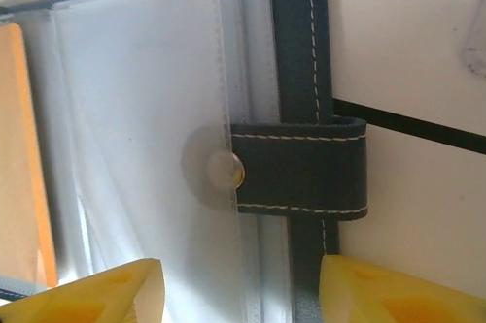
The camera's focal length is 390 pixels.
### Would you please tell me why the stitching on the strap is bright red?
The stitching on the strap is actually a pale, whitish colour, not bright red.

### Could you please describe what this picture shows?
A close-up of an open dark holder with clear plastic sleeves, a stitched strap with a snap, and an orange-edged card at the left, with yellow gripper fingers at the bottom.

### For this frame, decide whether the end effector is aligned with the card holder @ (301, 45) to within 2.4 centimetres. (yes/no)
No

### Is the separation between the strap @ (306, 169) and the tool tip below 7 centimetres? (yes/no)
Yes

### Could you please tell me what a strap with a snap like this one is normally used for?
Keeping the holder closed

